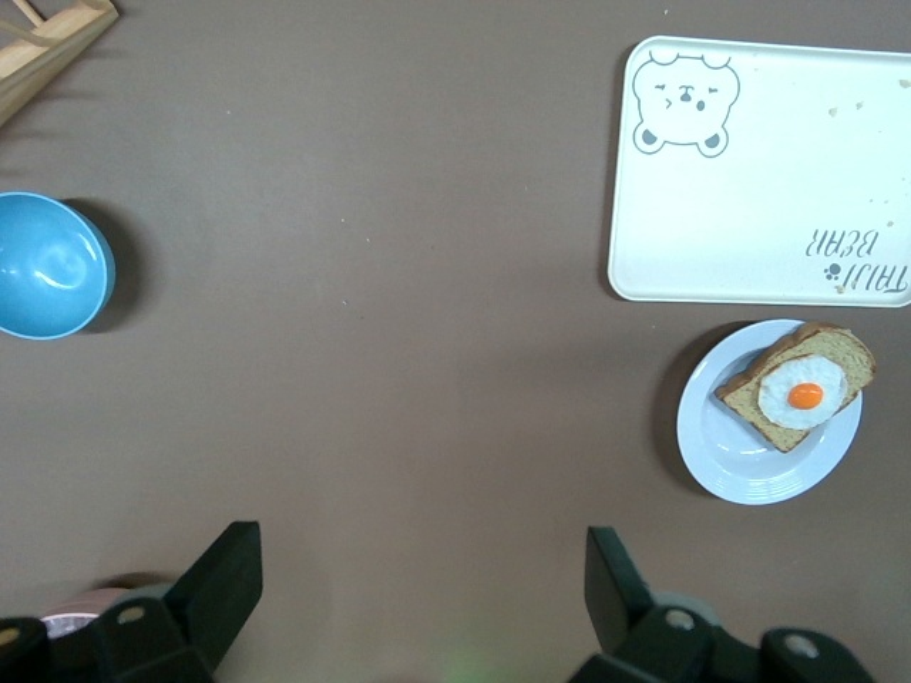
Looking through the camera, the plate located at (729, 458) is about 64.3 cm away.
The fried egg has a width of 9.7 cm.
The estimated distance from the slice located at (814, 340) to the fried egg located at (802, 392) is 5.7 cm.
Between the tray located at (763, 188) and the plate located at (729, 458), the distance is 30.8 cm.
